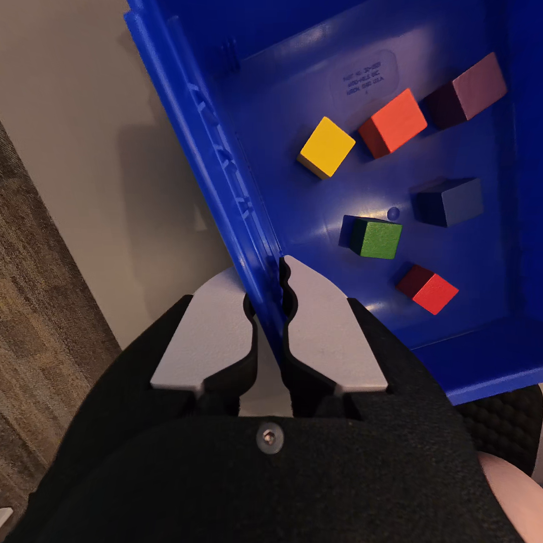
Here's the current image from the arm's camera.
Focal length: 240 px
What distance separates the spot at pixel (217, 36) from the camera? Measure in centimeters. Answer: 12.6 cm
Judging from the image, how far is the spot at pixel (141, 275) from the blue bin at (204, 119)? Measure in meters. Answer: 0.146 m
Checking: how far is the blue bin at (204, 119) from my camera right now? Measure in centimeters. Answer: 10.2 cm
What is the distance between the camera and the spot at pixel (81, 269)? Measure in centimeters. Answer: 19.9 cm
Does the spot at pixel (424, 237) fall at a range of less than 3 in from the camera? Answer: no
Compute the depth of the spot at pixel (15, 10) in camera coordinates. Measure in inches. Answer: 5.8 in
